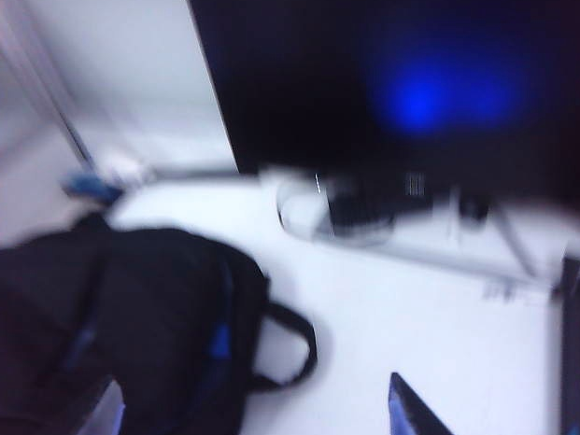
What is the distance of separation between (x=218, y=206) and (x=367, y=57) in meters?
0.374

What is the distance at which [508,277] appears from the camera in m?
0.514

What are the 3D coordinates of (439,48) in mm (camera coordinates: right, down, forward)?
(144, -163, 408)

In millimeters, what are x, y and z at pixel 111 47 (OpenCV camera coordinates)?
(-312, -299, 752)

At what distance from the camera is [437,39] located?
40.4cm

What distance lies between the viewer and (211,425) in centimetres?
41.2

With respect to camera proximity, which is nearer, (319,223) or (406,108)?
(406,108)

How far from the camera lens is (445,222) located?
1.980ft

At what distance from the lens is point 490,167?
46.9 cm

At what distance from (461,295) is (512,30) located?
29.3cm

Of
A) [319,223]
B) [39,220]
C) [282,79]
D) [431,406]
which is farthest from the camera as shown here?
[39,220]

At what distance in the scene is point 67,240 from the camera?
559mm

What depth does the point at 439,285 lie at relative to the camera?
52.7 centimetres

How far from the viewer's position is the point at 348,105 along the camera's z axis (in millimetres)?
494

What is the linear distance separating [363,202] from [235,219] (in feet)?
0.684

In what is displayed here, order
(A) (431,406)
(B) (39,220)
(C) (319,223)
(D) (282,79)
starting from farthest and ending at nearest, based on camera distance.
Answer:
(B) (39,220), (C) (319,223), (D) (282,79), (A) (431,406)

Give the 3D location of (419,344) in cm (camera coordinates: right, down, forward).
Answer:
(14.5, 14.2, 47.3)

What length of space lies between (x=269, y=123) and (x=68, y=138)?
1.792ft

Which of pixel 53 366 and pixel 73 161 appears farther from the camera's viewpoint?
pixel 73 161

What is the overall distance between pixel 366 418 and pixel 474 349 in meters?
0.141

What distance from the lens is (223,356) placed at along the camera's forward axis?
447 millimetres

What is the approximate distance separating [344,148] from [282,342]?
0.818 ft

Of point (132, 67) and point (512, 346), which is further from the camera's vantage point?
point (132, 67)
